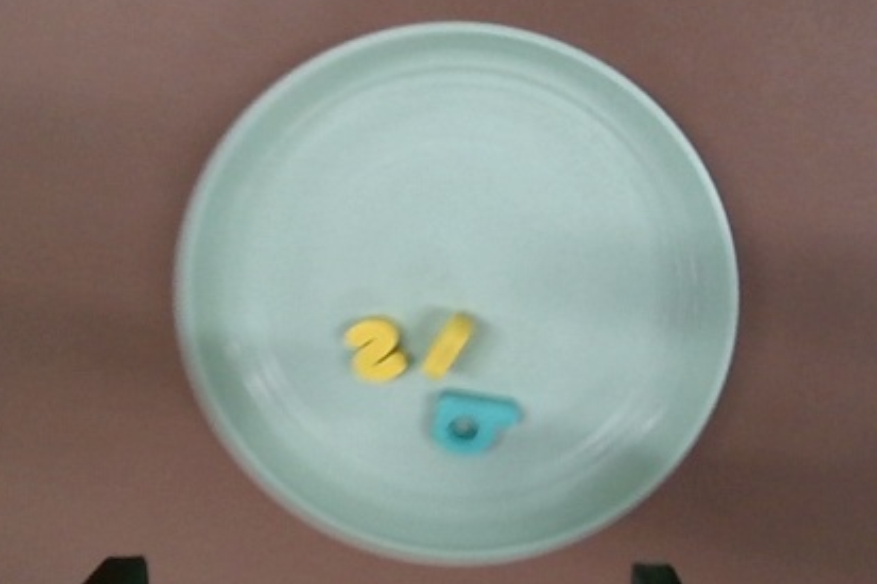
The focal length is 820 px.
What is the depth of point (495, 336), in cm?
31.7
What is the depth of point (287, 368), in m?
0.323
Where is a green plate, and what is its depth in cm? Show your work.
Location: (468, 151)
Edges: (175, 294), (737, 294)
Apparent size = 737 − 175 = 562 px
Physical size ≈ 20.0 cm
Depth = focal length × physical size ÷ apparent size = 820 × 20.0 ÷ 562 = 29.2 cm
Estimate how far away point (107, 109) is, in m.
0.310
